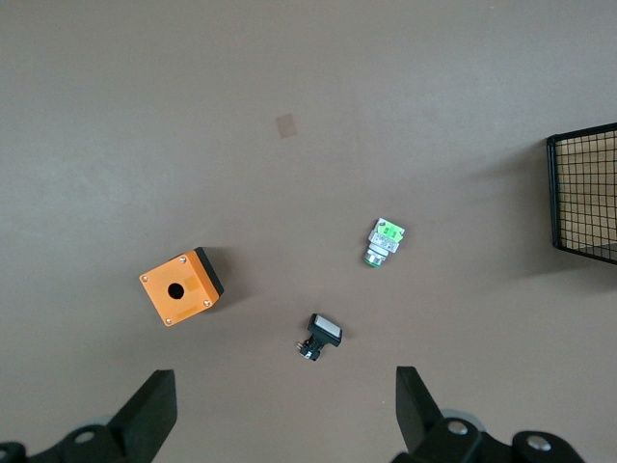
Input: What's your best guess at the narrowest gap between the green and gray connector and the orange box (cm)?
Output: 20
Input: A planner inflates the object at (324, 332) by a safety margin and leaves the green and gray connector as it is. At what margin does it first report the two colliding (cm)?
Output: 10
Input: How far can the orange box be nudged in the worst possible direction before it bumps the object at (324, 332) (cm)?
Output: 13
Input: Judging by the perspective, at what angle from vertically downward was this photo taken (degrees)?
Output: 8
